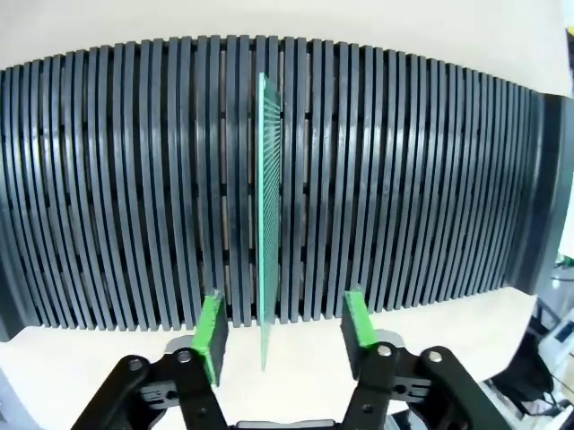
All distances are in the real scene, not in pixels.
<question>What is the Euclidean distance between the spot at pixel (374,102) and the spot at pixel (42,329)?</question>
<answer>It comes to 289 millimeters.</answer>
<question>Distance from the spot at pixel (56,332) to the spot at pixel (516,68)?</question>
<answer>I'd say 441 millimeters.</answer>
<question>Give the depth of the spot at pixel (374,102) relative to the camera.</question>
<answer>It's about 181 millimeters away.</answer>
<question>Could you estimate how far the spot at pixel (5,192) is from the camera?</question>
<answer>It's about 147 millimeters away.</answer>
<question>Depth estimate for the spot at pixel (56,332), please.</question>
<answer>194 millimeters, roughly.</answer>
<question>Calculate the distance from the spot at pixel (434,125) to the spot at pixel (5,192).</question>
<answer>Around 277 millimeters, point to point.</answer>
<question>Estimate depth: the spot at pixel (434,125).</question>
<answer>Looks like 190 millimeters.</answer>
